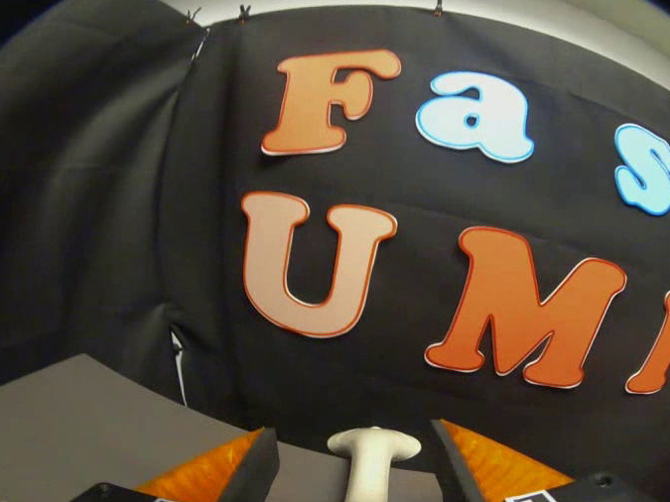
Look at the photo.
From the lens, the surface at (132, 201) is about 26.7 in away.
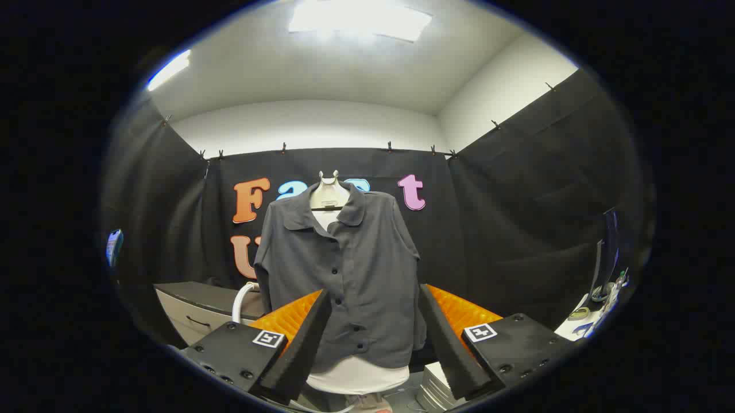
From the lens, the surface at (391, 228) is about 21.8 in away.
